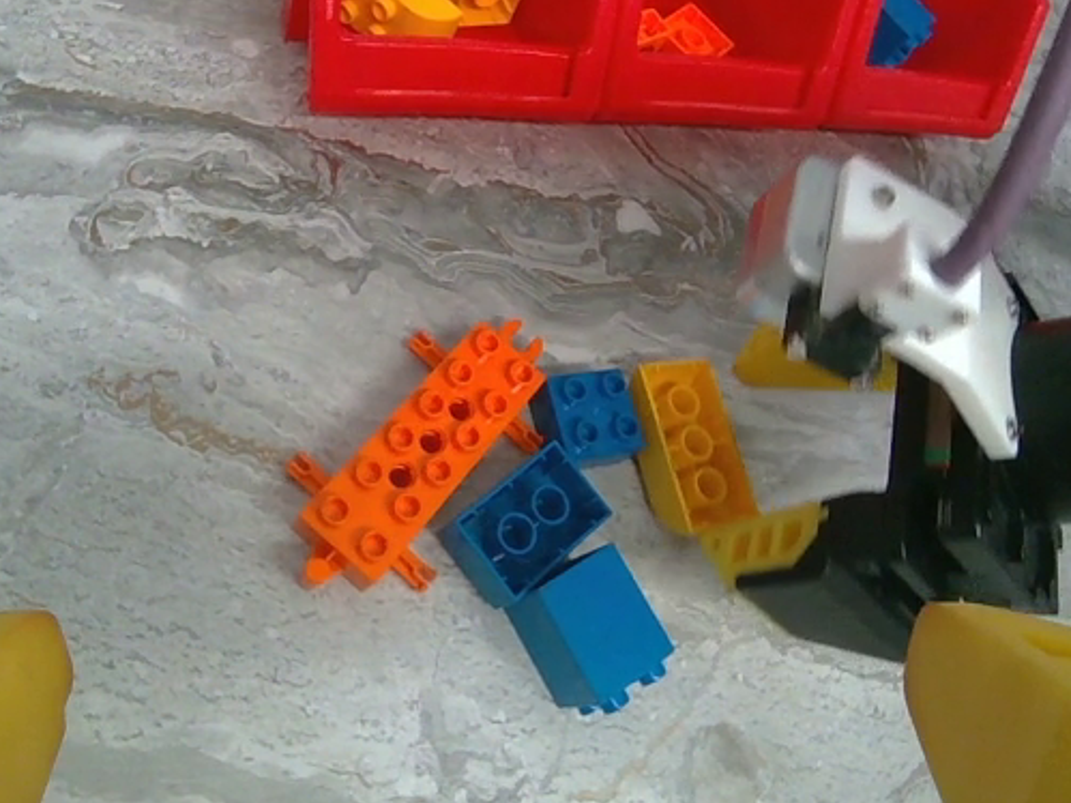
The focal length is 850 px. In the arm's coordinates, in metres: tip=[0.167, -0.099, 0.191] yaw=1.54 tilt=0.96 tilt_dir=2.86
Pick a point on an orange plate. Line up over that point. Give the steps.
Orange plate: pixel (430, 451)
Where the gripper would land: (280, 722)
Gap right in the image ≈ 0.039 m
Gap up in the image ≈ 0.083 m
Image right, in the arm's axes = (cos(yaw), sin(yaw)) = (cos(1.54), sin(1.54)) = (0.031, 1.000)
Image up, in the arm's axes = (-sin(yaw), cos(yaw)) = (-1.000, 0.031)
Move = gap right × image right + gap up × image up = 0.039 × (0.031, 1.000) + 0.083 × (-1.000, 0.031) = (-0.082, 0.042) m
Target = tip + move = (0.167, -0.099) + (-0.082, 0.042) = (0.085, -0.057) m
Length of the move = √((-0.082)² + 0.042²) = 0.092 m
Lined up already (within 0.02 m)? 0.092 ≥ 0.02, so no
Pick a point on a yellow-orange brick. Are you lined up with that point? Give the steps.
Yellow-orange brick: pixel (694, 443)
Where the gripper would land: (280, 722)
Gap right in the image ≈ 0.138 m
Gap up in the image ≈ 0.096 m
Image right, in the arm's axes = (cos(yaw), sin(yaw)) = (cos(1.54), sin(1.54)) = (0.031, 1.000)
Image up, in the arm's axes = (-sin(yaw), cos(yaw)) = (-1.000, 0.031)
Move = gap right × image right + gap up × image up = 0.138 × (0.031, 1.000) + 0.096 × (-1.000, 0.031) = (-0.092, 0.141) m
Target = tip + move = (0.167, -0.099) + (-0.092, 0.141) = (0.075, 0.042) m
Length of the move = √((-0.092)² + 0.141²) = 0.168 m
Lined up (within 0.02 m)? 0.168 ≥ 0.02, so no
